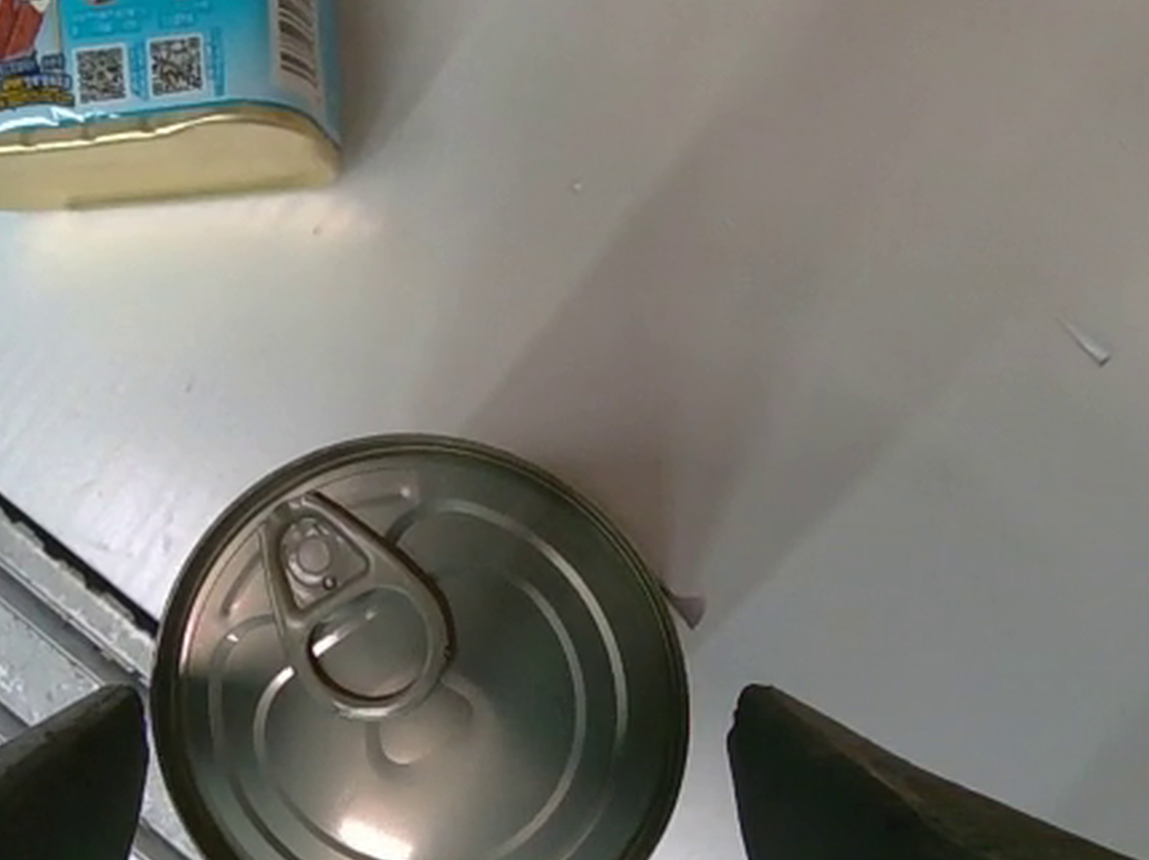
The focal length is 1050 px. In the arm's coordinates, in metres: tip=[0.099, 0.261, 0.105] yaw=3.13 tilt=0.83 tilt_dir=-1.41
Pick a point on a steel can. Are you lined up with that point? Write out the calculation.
Steel can: pixel (420, 706)
Spot straight below the gripper: (436, 705)
Error right in the picture ≈ -0.001 m
Error up in the picture ≈ 0.001 m
Picture right, in the arm's axes = (cos(yaw), sin(yaw)) = (cos(3.13), sin(3.13)) = (-1.000, 0.012)
Picture up, in the arm's axes = (-sin(yaw), cos(yaw)) = (-0.012, -1.000)
Move = error right × picture right + error up × picture up = -0.001 × (-1.000, 0.012) + 0.001 × (-0.012, -1.000) = (0.001, -0.001) m
Target = tip + move = (0.099, 0.261) + (0.001, -0.001) = (0.100, 0.260) m
Length of the move = √(0.001² + (-0.001)²) = 0.001 m
Lined up (within 0.02 m)? 0.001 < 0.02, so yes
